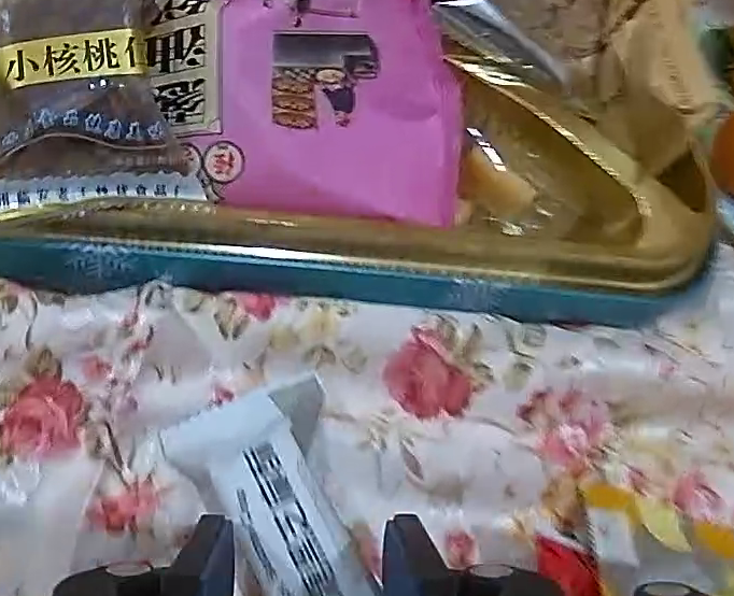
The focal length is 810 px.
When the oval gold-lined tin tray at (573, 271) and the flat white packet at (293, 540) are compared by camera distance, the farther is the oval gold-lined tin tray.
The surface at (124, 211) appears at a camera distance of 19.3 centimetres.
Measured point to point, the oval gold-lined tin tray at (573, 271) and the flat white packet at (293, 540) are 10.9 centimetres apart.
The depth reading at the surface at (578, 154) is 23.3 centimetres.
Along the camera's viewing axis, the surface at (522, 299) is 22.2 centimetres out.
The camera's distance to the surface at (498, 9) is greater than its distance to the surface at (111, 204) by 4.5 centimetres.
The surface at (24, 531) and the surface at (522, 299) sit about 14.5 centimetres from each other.
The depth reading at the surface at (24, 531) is 17.4 centimetres.
